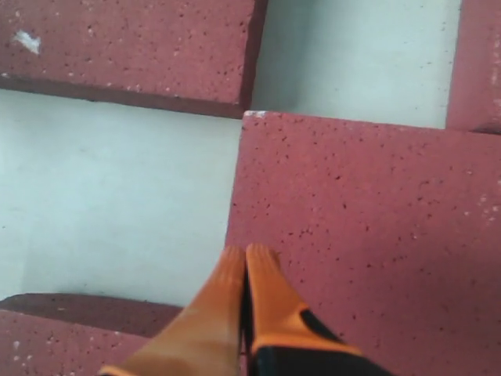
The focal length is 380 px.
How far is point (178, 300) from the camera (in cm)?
24.8
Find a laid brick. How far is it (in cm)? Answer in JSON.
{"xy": [380, 215], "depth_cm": 18.6}
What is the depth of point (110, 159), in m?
0.26
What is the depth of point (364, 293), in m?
0.19
